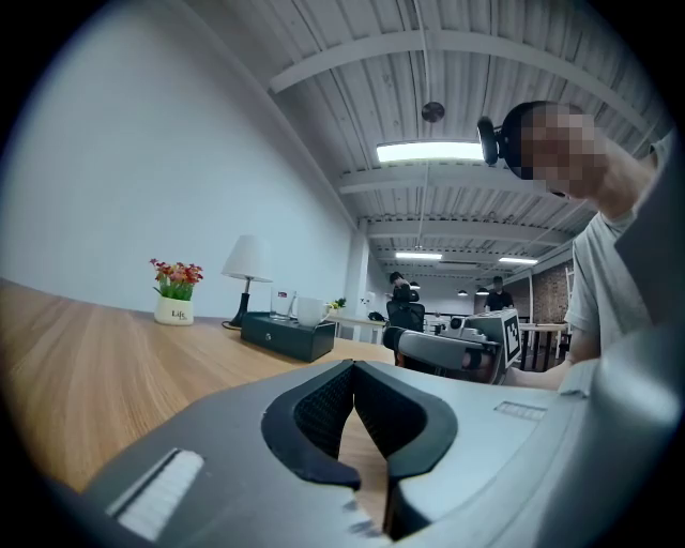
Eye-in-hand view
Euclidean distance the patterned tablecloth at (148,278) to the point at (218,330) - Not found.
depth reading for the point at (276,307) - 0.462 metres.
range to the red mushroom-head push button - Not in view.
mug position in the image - (310,310)
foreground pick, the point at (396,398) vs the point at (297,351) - The point at (396,398).
